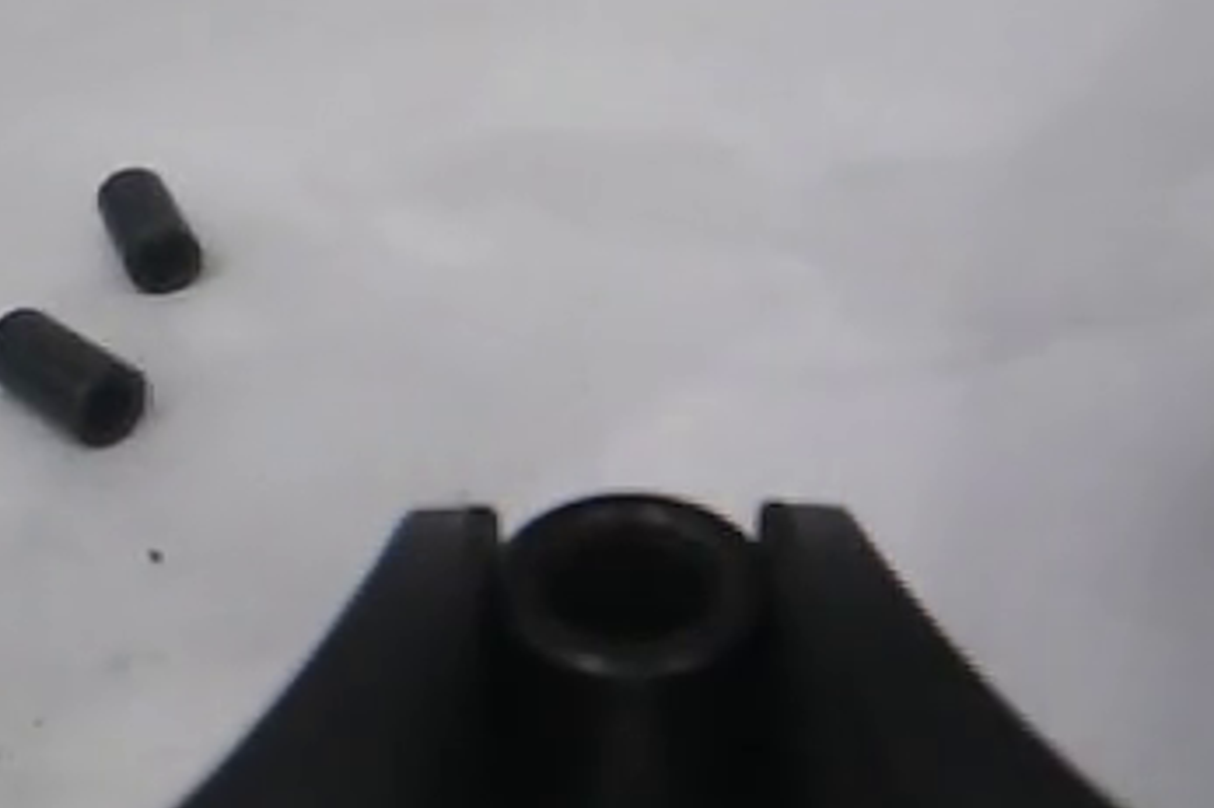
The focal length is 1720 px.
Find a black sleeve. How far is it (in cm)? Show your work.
Pixel: (627, 795)
Edges: (505, 776), (757, 776)
Span in pixels = 757 - 505 = 252 px
Actual span ~ 1.5 cm
Depth = focal length * actual span / span in pixels = 1720 * 1.5 / 252 = 10.2 cm
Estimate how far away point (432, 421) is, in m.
0.355
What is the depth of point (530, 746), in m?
0.103
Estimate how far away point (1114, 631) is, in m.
0.306
